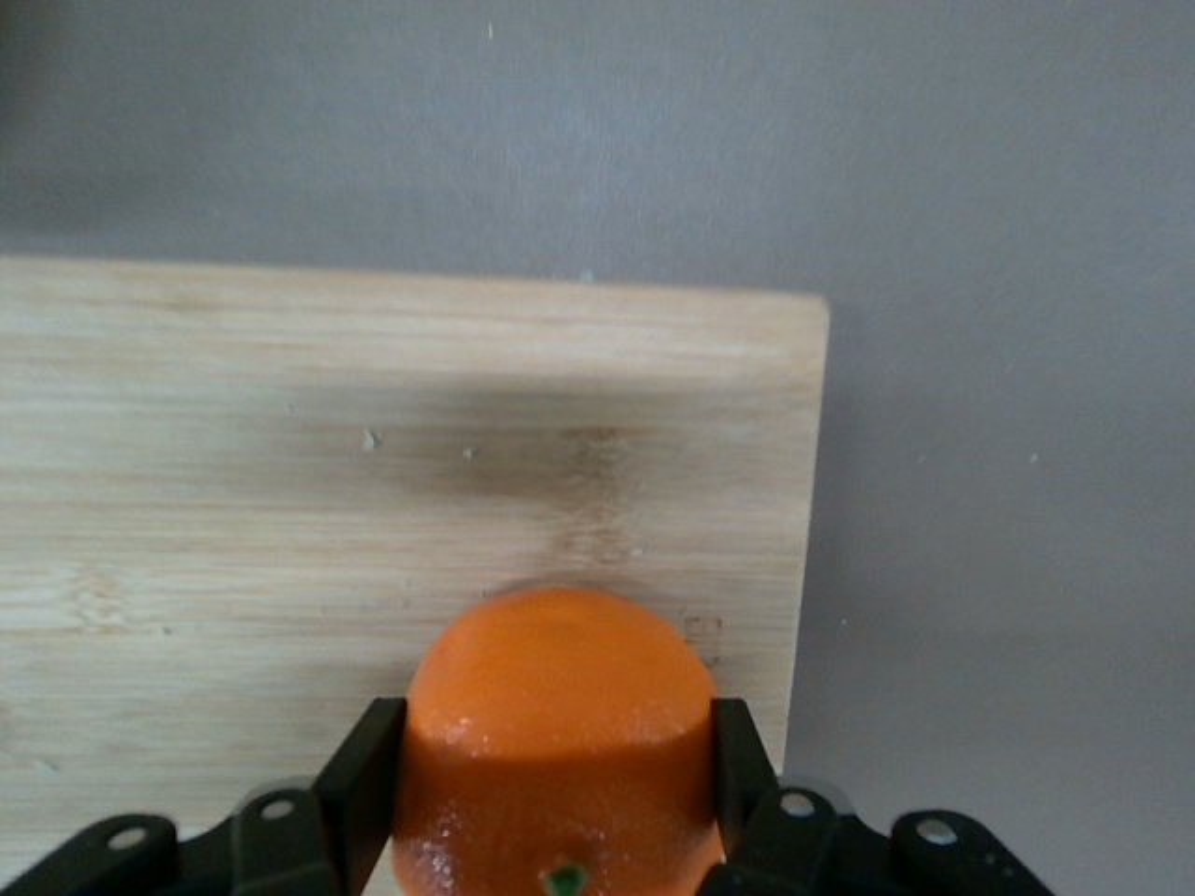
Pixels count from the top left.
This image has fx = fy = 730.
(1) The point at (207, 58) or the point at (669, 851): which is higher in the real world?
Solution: The point at (669, 851)
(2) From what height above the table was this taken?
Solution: ~18.9 cm
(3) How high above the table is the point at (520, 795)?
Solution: ~7.8 cm
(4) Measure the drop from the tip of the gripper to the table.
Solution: ~4.1 cm
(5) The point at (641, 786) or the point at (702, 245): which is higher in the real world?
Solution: The point at (641, 786)
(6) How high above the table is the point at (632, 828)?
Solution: ~8.0 cm
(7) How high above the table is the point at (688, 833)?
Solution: ~7.7 cm
